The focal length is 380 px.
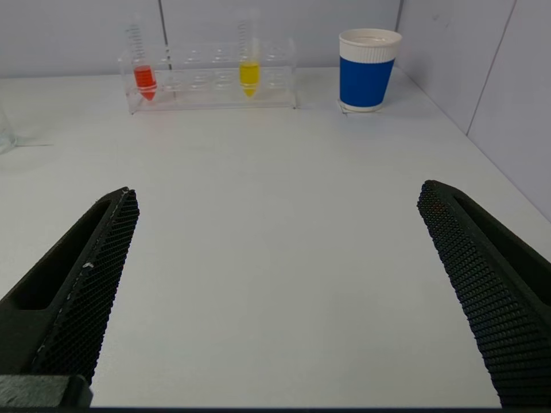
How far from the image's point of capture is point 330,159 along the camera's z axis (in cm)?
41.6

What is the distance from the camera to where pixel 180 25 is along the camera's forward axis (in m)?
0.625

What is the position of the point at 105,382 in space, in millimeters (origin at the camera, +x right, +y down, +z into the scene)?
(-101, 105, 213)

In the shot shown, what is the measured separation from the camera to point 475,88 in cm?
44.0

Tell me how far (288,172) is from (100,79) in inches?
17.23

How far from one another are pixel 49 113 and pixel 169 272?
391 mm

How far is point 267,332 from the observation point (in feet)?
0.796

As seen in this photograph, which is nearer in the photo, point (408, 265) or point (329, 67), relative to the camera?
point (408, 265)

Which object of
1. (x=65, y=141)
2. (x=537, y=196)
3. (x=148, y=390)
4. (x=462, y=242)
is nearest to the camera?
(x=462, y=242)

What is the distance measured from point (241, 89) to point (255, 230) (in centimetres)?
28.9

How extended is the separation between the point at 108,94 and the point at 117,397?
50.0 centimetres

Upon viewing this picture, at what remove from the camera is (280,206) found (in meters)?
0.351

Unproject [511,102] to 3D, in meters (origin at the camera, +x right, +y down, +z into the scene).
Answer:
(0.230, -0.102, 0.382)

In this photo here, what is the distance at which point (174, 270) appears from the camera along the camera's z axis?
284 mm

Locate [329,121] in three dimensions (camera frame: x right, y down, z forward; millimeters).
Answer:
(69, -110, 493)

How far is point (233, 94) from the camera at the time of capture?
0.539 metres

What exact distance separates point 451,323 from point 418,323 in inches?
0.85

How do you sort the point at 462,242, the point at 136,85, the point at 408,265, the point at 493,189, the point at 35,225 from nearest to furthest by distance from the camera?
the point at 462,242 → the point at 408,265 → the point at 35,225 → the point at 493,189 → the point at 136,85

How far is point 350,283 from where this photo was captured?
27.8 cm

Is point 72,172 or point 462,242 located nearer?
point 462,242

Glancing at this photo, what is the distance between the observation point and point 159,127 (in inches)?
18.97
